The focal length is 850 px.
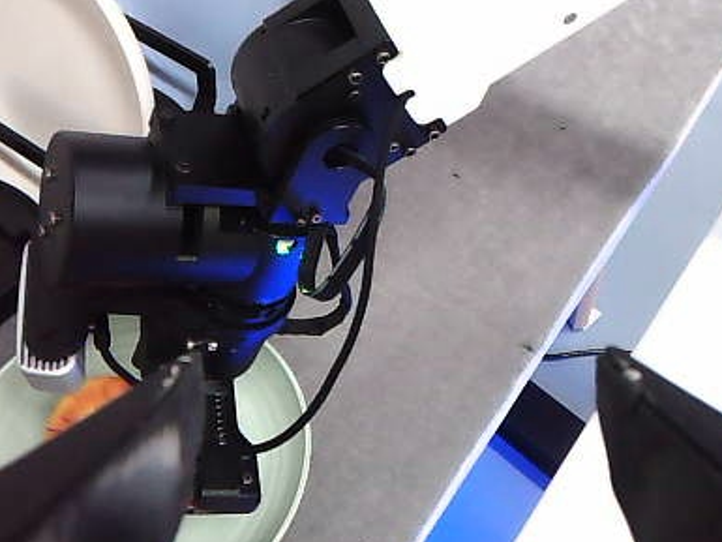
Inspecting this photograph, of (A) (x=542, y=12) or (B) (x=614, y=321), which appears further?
(B) (x=614, y=321)

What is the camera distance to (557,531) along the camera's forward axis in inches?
20.32

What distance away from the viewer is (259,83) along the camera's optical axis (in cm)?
32.2

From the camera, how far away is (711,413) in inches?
4.14

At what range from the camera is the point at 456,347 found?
1.911 ft

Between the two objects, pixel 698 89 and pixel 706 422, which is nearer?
pixel 706 422

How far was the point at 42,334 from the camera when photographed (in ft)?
1.283

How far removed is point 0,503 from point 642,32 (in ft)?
2.613

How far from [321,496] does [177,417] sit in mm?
421

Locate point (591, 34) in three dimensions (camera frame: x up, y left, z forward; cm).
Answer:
(22.2, -21.6, 77.7)

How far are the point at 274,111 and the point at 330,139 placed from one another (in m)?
0.023

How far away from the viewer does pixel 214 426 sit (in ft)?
1.396

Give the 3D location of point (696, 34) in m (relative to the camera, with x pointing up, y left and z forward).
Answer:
(0.225, -0.320, 0.786)

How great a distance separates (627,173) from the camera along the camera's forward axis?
680 millimetres

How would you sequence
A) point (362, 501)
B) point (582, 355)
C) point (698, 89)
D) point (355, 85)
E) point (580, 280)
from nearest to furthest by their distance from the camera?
point (355, 85), point (362, 501), point (580, 280), point (698, 89), point (582, 355)

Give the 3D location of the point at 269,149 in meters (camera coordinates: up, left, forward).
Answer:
(0.046, 0.035, 0.320)

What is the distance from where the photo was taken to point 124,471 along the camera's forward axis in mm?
102

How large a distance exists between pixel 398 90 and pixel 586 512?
1.059 feet

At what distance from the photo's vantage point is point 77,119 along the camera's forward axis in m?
0.587

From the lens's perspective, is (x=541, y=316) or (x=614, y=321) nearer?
(x=541, y=316)

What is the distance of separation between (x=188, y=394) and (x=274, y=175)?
215mm

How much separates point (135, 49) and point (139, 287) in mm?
205

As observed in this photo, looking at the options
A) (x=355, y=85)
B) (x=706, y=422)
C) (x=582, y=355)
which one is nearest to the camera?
(x=706, y=422)
